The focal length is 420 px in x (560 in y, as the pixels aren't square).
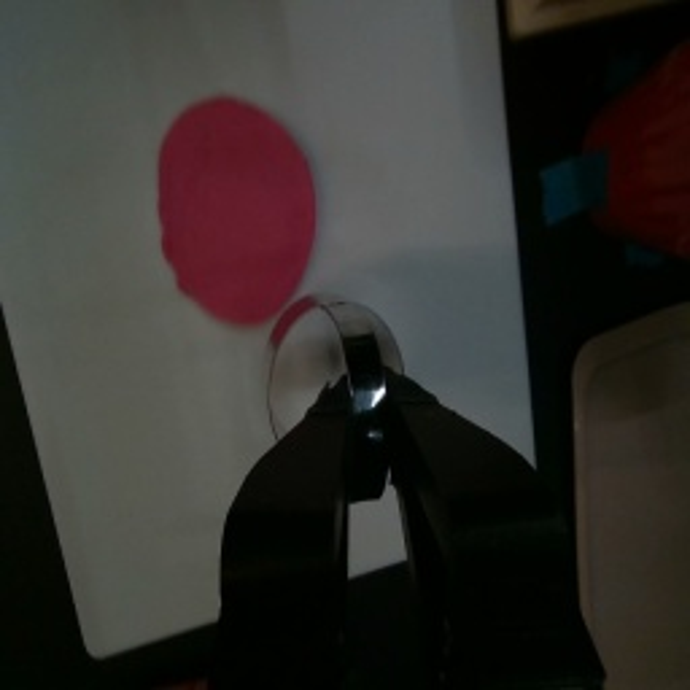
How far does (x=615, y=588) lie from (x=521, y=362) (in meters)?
0.138

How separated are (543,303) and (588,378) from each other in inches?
1.80

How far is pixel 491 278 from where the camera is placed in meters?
0.258

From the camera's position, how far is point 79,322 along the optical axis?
227 millimetres

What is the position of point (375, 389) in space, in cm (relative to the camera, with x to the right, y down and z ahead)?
(0.9, 0.9, 12.0)

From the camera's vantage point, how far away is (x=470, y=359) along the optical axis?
26.3 centimetres

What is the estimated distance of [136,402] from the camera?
237 mm

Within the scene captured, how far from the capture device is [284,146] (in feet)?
0.755

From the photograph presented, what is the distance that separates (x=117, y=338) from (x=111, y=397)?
26 mm

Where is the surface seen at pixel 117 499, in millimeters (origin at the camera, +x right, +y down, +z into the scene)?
(-131, 67, 242)

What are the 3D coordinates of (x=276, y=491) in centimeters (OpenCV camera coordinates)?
(-1.3, 2.1, 7.9)

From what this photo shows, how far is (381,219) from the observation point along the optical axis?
0.245 m

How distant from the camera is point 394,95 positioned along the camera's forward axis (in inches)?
9.38

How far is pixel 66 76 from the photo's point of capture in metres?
0.212

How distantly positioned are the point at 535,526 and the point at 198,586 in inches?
9.37

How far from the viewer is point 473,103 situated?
246 millimetres

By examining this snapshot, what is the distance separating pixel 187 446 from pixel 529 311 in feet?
0.707

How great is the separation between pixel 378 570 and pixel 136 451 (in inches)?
6.20
